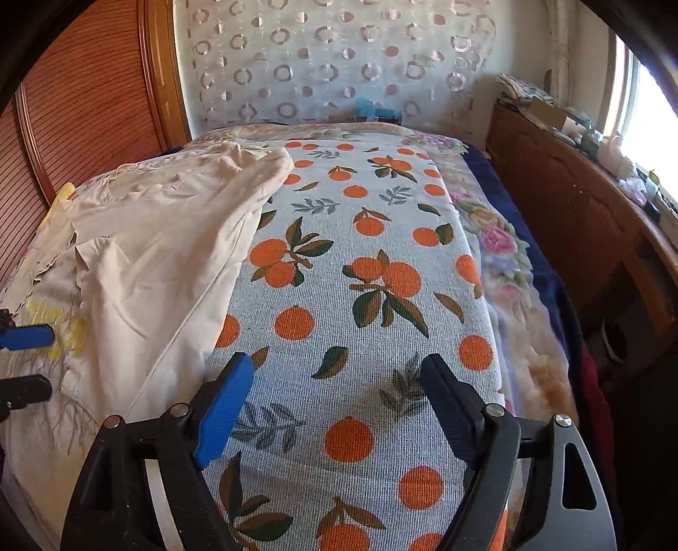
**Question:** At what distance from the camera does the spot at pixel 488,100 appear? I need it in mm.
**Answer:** About 1267 millimetres.

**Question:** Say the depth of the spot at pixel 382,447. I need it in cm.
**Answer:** About 9.8 centimetres.

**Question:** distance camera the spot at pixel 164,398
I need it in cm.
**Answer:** About 10.1 centimetres.

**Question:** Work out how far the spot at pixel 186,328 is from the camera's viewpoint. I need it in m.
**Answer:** About 0.120 metres.

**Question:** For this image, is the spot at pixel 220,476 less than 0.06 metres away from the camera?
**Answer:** No.

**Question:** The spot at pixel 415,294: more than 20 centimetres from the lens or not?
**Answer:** No.

